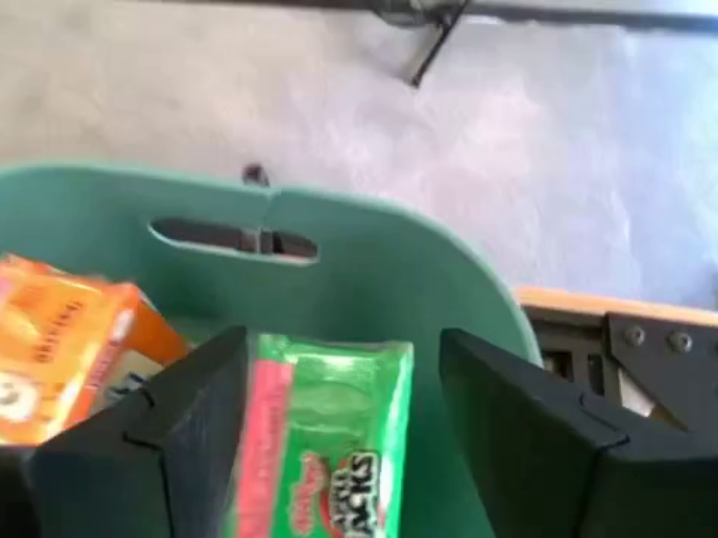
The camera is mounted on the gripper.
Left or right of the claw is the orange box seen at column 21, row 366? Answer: My answer: left.
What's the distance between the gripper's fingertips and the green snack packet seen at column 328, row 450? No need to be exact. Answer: About 0.02 m straight-line.
